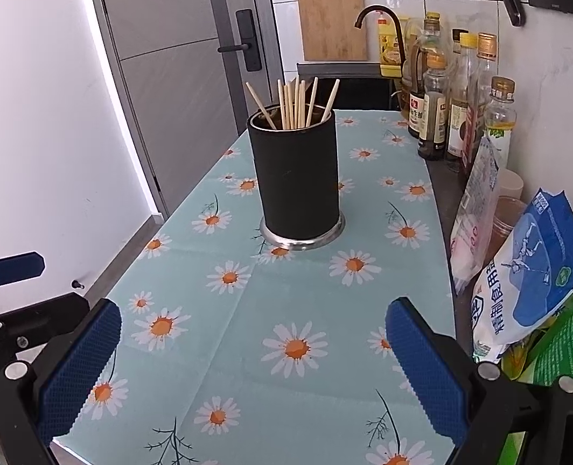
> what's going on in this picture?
a gripper is reaching over a table with a light blue daisy-print cover, with a black container of sticks, some bottles and a few bags around it.
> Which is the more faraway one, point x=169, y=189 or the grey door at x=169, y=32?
point x=169, y=189
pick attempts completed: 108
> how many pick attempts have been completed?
108 pick attempts have been completed.
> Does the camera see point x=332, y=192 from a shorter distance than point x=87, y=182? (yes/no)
yes
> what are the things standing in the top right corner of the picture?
they're bottles, mostly glass ones.
